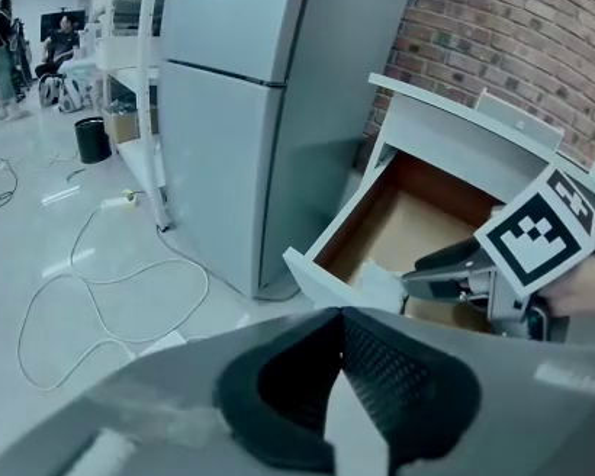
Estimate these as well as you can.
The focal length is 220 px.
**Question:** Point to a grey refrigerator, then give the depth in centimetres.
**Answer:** column 269, row 38, 24.8cm

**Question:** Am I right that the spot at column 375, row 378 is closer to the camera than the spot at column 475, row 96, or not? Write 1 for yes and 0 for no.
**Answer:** 1

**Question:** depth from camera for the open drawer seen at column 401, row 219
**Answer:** Approx. 38.6cm.

